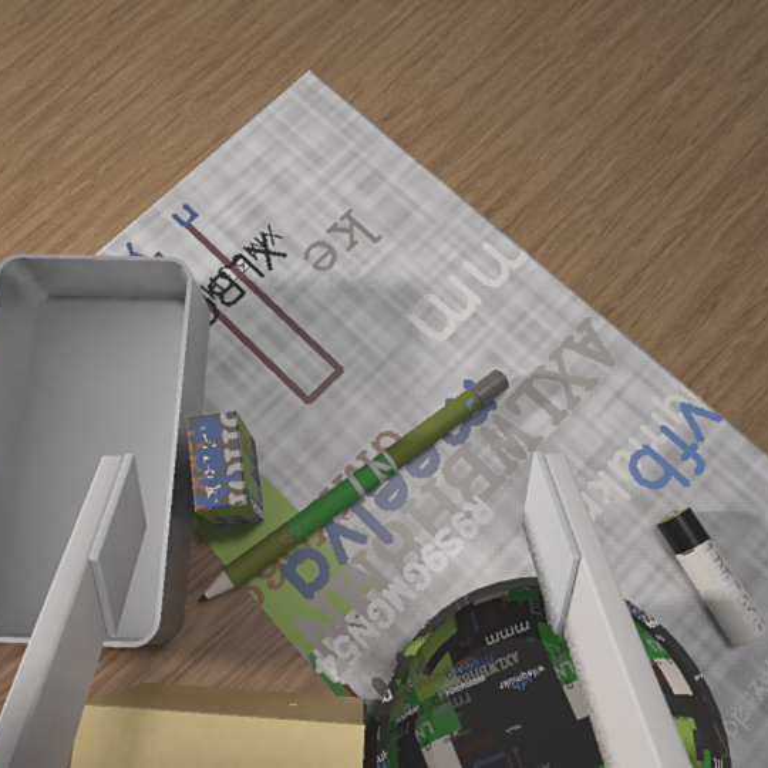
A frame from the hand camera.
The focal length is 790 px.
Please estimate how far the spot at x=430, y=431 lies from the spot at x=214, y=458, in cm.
8.9
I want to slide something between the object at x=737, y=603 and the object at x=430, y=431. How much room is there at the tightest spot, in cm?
7.6
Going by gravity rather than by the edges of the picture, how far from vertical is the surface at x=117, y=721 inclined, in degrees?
90
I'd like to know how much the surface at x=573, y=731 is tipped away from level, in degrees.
0
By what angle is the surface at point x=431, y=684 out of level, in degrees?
45
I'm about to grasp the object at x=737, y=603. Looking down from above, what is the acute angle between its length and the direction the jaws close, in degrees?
62
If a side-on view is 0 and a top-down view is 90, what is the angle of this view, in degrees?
74
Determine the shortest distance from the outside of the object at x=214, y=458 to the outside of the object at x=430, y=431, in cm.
0.6
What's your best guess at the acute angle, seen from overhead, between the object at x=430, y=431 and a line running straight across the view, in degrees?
37
